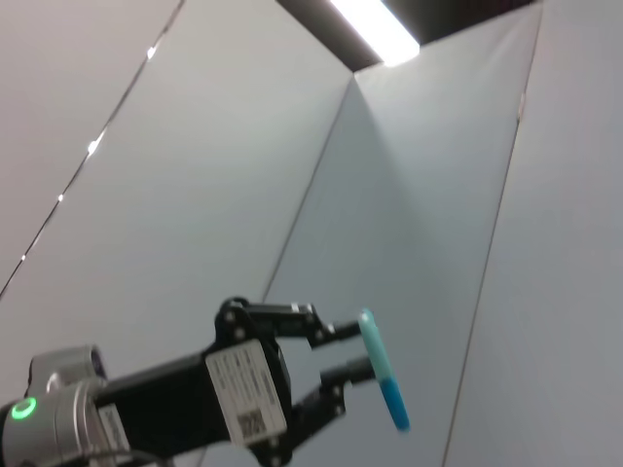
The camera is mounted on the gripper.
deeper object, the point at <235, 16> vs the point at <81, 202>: point at <235, 16>
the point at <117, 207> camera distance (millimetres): 867
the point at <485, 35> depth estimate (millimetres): 1018
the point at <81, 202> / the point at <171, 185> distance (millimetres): 145
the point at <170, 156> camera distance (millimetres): 936
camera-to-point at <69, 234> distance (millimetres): 817
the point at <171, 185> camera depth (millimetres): 931
